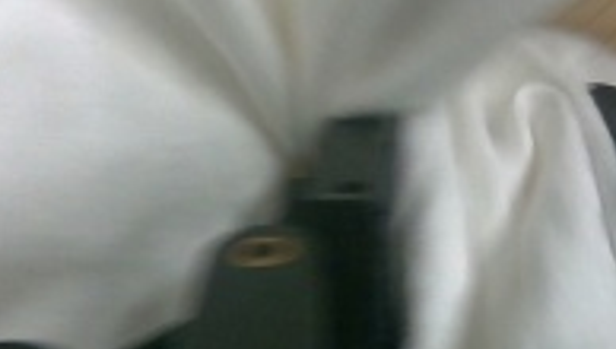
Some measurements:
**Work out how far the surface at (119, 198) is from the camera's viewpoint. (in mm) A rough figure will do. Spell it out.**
One hundred twenty-three millimetres.

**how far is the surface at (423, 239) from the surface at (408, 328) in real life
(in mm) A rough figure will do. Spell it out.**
Twelve millimetres.

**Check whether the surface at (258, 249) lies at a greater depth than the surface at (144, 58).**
Nope.

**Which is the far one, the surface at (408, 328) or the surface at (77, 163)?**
The surface at (77, 163).

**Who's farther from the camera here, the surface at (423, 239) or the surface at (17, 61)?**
The surface at (17, 61).

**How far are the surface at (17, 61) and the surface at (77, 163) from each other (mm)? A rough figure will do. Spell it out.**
Twenty-two millimetres.

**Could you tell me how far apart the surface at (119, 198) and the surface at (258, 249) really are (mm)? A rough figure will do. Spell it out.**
Fifty-three millimetres.

